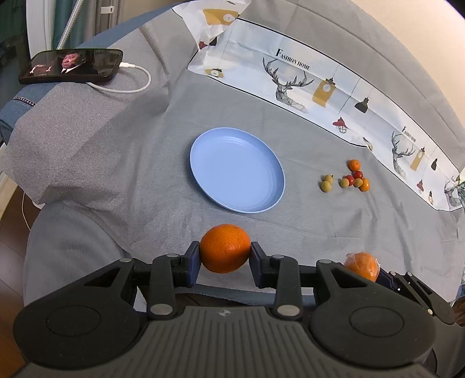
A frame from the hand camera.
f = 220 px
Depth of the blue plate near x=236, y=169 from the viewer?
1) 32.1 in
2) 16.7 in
2) 16.7 in
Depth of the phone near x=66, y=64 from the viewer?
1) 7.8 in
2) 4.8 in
1) 7.8 in
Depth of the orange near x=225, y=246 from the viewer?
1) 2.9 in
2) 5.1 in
2) 5.1 in
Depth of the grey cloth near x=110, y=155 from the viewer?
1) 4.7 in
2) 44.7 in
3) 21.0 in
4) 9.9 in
4) 9.9 in
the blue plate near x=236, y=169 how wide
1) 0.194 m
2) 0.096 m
1) 0.194 m
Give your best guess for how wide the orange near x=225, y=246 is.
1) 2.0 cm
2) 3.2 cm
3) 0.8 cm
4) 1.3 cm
2) 3.2 cm
